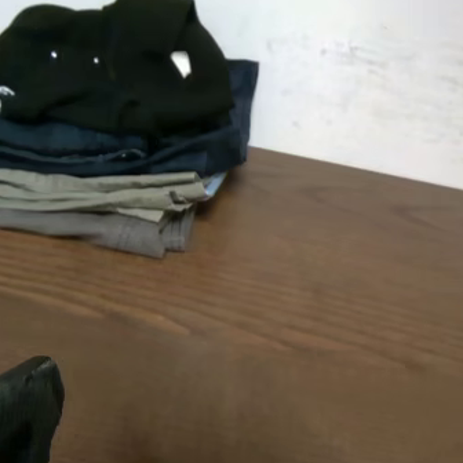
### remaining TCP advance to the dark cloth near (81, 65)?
I'd say 35 centimetres.

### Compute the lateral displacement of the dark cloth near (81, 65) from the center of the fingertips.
I'd say 18 centimetres left.

